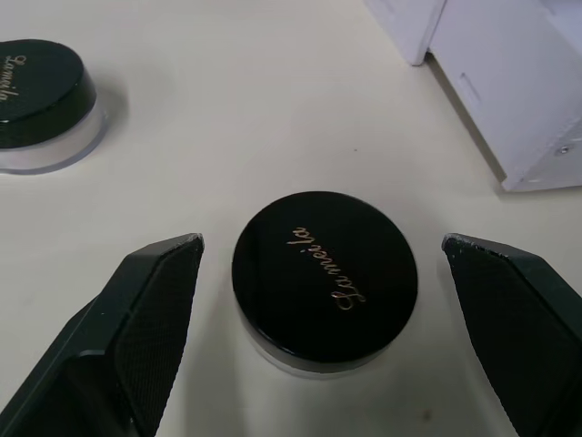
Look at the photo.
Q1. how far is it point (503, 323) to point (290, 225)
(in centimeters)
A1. 5.3 centimeters

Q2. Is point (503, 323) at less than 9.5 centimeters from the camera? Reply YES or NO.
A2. YES

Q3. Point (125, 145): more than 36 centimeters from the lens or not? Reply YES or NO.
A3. NO

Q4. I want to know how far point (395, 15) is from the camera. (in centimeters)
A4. 19.6 centimeters

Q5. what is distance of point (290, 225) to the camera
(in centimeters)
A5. 9.5 centimeters

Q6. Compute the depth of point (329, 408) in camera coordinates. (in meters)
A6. 0.102 meters

